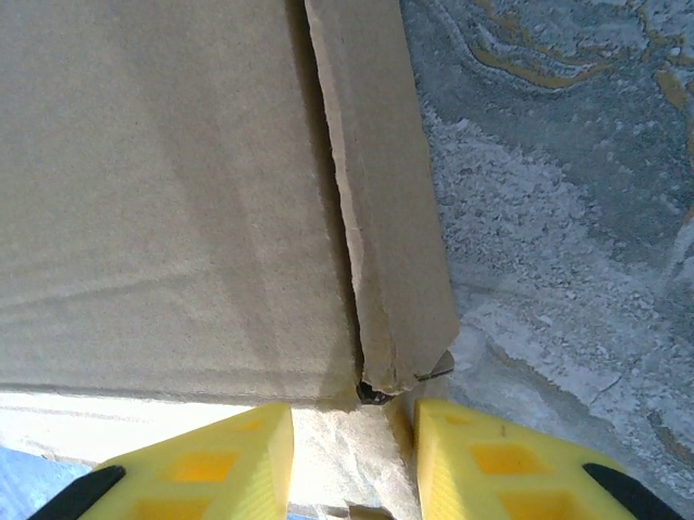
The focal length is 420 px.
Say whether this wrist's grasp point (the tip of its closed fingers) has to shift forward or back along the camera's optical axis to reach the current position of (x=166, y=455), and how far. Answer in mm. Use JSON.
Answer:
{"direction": "back", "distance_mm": 25}

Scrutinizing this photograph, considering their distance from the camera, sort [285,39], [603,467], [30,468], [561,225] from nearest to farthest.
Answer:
[603,467]
[285,39]
[561,225]
[30,468]

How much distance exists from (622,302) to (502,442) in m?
0.06

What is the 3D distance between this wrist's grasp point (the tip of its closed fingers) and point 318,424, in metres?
0.01

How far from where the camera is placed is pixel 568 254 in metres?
0.11

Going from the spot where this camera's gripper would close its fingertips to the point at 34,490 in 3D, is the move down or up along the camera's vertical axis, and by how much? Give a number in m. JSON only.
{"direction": "down", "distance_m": 0.125}

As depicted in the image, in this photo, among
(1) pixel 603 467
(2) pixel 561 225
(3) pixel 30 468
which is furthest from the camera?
(3) pixel 30 468

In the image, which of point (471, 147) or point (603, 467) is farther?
point (471, 147)

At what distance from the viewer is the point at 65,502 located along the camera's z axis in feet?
0.18

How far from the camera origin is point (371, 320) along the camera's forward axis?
0.08 metres

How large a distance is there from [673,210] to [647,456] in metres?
0.06

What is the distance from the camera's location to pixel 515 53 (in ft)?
0.36

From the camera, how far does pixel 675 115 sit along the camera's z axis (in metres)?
0.10

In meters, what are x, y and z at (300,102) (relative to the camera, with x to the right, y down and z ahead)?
(-0.010, -0.032, 0.086)

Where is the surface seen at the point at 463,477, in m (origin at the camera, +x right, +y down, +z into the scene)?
(0.017, 0.031, 0.060)

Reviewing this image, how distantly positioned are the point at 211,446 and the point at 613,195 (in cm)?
10.4

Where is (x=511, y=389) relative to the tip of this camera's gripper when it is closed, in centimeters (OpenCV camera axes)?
(4.6, 0.2, 2.7)

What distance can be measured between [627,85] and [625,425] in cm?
8.4

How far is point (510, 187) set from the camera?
114 mm

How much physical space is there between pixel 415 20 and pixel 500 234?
6.6 cm

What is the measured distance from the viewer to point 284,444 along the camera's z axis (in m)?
0.08

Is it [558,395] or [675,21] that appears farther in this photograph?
[558,395]

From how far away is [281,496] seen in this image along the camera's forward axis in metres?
0.08

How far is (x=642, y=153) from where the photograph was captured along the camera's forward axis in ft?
0.32

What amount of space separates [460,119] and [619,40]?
40 mm

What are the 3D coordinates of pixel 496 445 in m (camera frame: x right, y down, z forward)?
(0.025, 0.031, 0.071)

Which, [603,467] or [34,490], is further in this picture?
[34,490]
